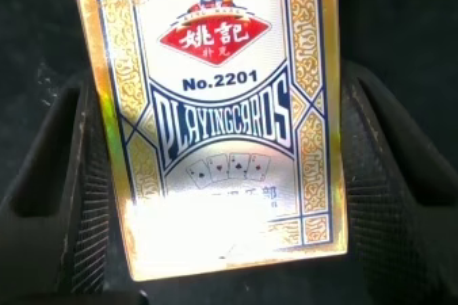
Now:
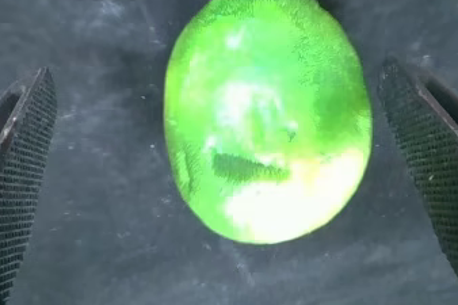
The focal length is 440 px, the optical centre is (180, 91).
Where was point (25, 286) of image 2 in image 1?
out of view
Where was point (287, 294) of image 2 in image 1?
out of view
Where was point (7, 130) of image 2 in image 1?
on the gripper
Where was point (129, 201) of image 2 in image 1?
out of view
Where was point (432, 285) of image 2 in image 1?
out of view
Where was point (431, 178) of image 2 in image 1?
on the gripper
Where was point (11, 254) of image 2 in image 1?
on the gripper
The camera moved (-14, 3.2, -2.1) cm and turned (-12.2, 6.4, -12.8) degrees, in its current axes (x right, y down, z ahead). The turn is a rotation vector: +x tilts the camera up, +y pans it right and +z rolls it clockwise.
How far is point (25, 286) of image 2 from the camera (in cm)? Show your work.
Match in image 1: out of view, so can't triangulate
Depth ≈ 21.0 cm
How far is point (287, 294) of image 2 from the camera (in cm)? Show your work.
Match in image 1: out of view, so can't triangulate
Depth ≈ 22.9 cm
